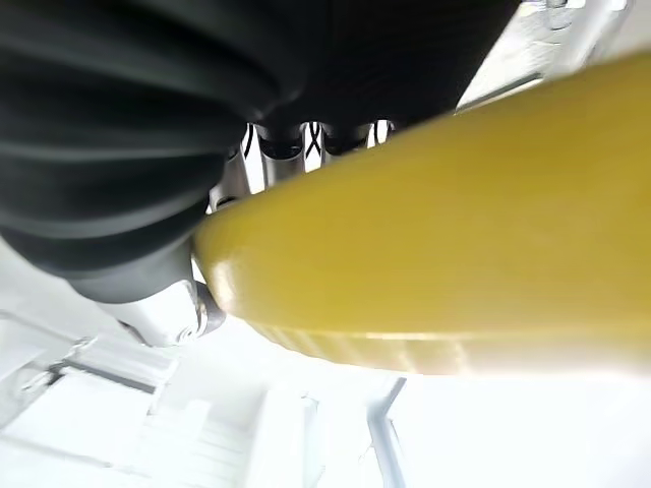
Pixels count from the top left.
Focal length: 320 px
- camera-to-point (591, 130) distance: 38mm
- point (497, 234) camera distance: 48mm
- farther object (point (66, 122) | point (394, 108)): Point (394, 108)
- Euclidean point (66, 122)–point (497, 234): 66mm
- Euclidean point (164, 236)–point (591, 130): 74mm
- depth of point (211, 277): 83mm
